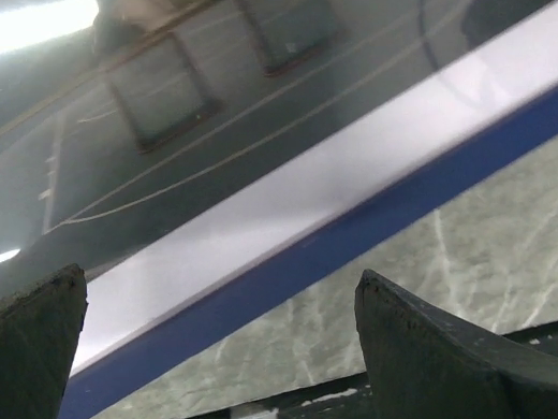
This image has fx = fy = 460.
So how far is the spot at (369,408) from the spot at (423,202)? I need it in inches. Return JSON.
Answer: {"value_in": 4.9}
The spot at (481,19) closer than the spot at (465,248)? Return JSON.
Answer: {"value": true}
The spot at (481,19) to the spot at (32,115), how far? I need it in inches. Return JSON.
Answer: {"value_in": 7.5}
